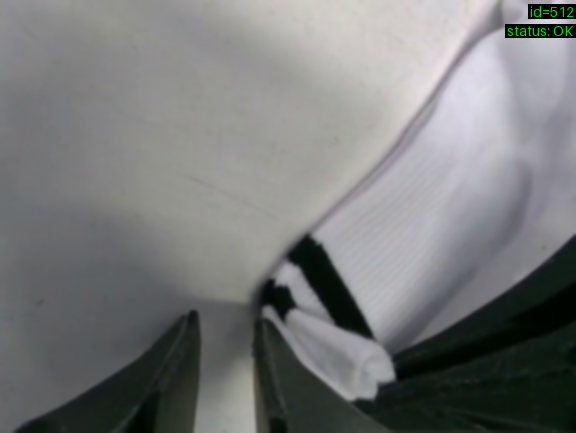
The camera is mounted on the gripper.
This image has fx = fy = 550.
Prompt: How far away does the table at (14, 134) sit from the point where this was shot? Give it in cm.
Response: around 10.9 cm

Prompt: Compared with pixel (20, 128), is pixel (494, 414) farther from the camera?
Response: yes

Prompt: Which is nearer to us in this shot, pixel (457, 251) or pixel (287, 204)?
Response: pixel (287, 204)

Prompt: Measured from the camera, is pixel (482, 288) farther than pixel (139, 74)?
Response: yes

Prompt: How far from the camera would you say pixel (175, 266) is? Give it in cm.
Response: around 14.1 cm

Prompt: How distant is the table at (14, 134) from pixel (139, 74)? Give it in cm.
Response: around 3.0 cm

